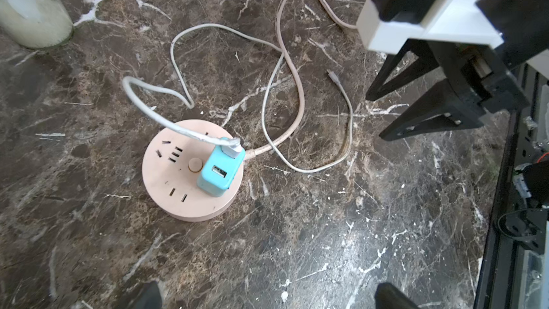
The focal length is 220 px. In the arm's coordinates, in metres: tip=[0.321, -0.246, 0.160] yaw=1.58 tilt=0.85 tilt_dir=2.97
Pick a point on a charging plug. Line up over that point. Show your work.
Charging plug: pixel (221, 168)
Going straight down, the gripper lands at: (236, 271)
Error right in the image ≈ -0.022 m
Error up in the image ≈ 0.078 m
Image right, in the arm's axes = (cos(yaw), sin(yaw)) = (cos(1.58), sin(1.58)) = (-0.009, 1.000)
Image up, in the arm's axes = (-sin(yaw), cos(yaw)) = (-1.000, -0.009)
Move = error right * image right + error up * image up = -0.022 * (-0.009, 1.000) + 0.078 * (-1.000, -0.009) = (-0.078, -0.023) m
Goal = tip + move = (0.321, -0.246) + (-0.078, -0.023) = (0.243, -0.269) m
Length of the move = sqrt((-0.078)^2 + (-0.023)^2) = 0.081 m
Lined up already (within 0.02 m)? 0.081 >= 0.02, so no
